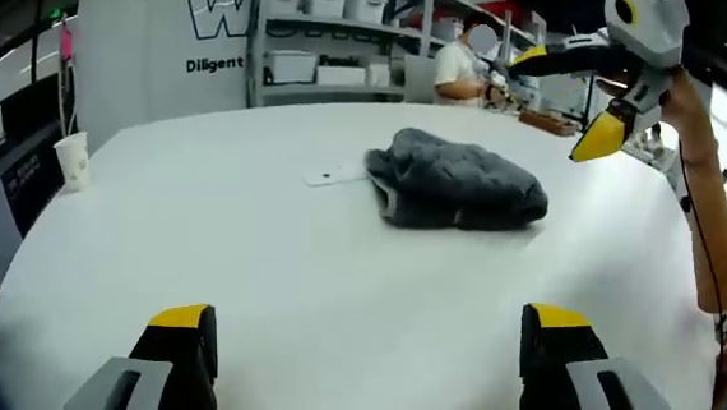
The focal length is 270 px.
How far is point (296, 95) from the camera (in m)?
2.312
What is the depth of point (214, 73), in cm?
196.5
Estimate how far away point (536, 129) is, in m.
1.089
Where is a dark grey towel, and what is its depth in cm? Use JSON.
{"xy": [434, 183], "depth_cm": 26.1}
